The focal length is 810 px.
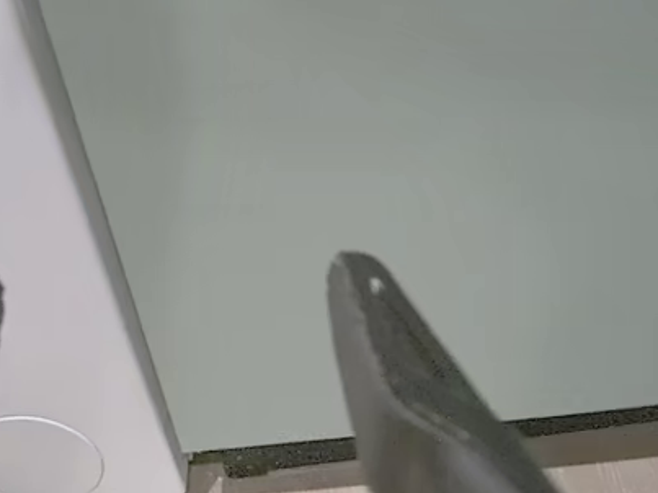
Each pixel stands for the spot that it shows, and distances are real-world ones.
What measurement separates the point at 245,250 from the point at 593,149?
0.21 meters

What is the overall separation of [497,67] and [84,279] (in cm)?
28.0

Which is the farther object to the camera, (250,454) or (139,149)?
(250,454)

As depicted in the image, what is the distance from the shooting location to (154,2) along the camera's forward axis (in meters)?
0.40

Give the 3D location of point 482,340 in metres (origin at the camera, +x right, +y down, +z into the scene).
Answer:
(0.099, 0.062, 0.570)

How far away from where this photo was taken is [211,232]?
0.49 metres

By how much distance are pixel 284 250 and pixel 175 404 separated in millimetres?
158

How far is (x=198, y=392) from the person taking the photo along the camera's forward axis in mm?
575

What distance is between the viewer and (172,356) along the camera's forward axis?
1.805ft

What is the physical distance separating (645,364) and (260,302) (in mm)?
268

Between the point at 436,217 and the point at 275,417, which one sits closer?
the point at 436,217

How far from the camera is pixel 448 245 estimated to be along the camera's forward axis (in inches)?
20.35

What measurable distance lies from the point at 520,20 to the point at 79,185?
26.1 cm

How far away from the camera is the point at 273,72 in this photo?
43.1 cm

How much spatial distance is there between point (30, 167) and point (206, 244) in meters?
0.12

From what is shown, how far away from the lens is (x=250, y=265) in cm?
50.8

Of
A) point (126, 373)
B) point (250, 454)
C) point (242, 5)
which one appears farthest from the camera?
point (250, 454)

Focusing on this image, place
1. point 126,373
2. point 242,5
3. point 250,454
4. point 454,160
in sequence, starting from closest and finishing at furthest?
point 242,5, point 454,160, point 126,373, point 250,454

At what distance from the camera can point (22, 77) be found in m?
0.41

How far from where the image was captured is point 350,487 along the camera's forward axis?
688mm

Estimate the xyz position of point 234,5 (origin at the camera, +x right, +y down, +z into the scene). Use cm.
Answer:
(-4.8, -12.4, 40.4)

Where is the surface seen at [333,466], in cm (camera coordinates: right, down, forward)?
(0.1, 18.4, 69.7)

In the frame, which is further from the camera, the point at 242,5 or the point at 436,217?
the point at 436,217
